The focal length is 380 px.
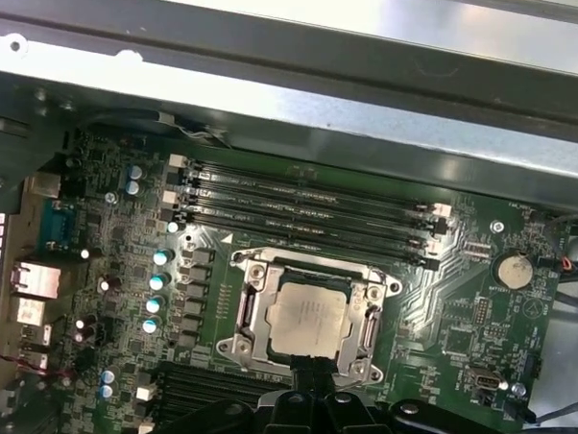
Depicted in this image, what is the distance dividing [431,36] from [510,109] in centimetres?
20.3

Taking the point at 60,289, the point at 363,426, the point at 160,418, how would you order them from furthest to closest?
the point at 160,418, the point at 60,289, the point at 363,426

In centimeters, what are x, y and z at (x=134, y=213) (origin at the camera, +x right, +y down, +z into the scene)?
(-9.4, -0.2, 23.1)

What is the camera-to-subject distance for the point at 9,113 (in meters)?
0.15

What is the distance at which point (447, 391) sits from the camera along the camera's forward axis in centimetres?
23.2

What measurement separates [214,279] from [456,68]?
0.19 m

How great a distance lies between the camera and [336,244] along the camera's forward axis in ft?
0.75

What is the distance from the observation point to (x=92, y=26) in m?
0.08

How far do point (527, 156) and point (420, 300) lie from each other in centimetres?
16.9

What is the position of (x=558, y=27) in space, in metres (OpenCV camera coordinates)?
(0.174, -0.123, 0.246)

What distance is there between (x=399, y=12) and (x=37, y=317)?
0.936 feet

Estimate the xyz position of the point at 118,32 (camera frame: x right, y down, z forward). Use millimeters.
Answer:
(-34, -37, 76)

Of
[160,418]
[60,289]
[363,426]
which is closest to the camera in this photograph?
[363,426]

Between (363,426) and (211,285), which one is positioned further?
(211,285)

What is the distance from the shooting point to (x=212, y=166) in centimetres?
22.7

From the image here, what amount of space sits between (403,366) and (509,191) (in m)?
0.12

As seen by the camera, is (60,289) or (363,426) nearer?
(363,426)

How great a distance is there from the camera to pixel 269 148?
0.22 m

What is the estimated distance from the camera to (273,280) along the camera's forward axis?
8.78 inches

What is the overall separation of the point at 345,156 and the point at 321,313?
93 mm

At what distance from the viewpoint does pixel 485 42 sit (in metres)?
0.25

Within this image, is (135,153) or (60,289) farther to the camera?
(135,153)

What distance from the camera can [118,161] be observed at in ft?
0.76
